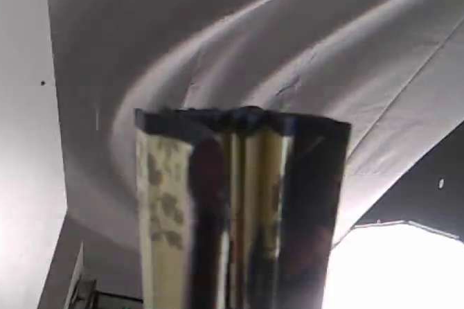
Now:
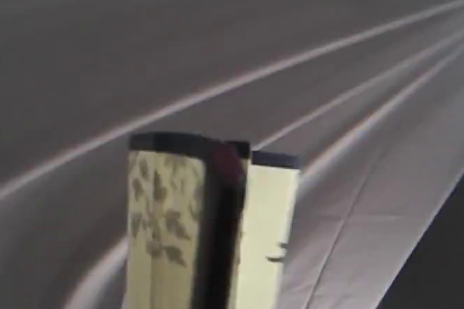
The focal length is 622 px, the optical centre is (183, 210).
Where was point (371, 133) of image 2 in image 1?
out of view
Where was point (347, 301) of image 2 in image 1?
[416, 127]
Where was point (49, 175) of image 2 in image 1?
out of view
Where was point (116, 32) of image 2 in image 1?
out of view
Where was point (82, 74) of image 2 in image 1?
out of view
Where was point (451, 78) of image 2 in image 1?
out of view
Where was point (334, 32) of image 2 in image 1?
out of view
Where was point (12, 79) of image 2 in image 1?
out of view
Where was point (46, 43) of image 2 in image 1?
out of view
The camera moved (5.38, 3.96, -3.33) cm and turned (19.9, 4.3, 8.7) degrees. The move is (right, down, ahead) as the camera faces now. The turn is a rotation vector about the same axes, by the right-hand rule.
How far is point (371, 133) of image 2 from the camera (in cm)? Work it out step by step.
Same point in image 1: out of view, so can't triangulate
Depth ≈ 147.6 cm
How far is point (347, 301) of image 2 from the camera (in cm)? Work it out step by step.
Same point in image 1: (416, 127)
Lens distortion: small
Without the rotation = (416, 127) rotated by (-19.9, -4.3, -8.7) degrees = (366, 314)
Shift in x = 366 - 347 = 19 px
Pixels from centre = 366 - 183 = 183 px
Depth = (focal length · move right - pixels from centre · move ahead) / shift = (622 · 5.38 - 183 · (-3.33)) / 19 = (3346.36 - (-609.39)) / 19 = 3955.75 / 19 = 208.2 cm
